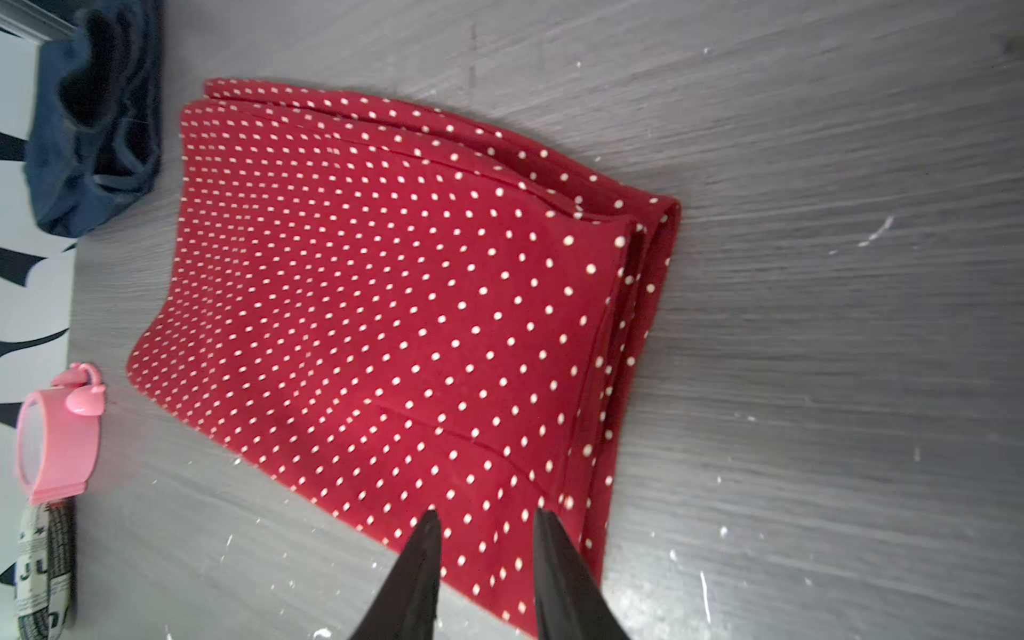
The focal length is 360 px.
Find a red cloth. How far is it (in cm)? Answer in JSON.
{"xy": [396, 334], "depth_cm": 20.0}
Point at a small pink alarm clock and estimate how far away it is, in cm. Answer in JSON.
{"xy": [80, 405], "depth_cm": 39.1}
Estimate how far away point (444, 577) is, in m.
0.171
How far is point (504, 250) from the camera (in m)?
0.173
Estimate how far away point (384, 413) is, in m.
0.199
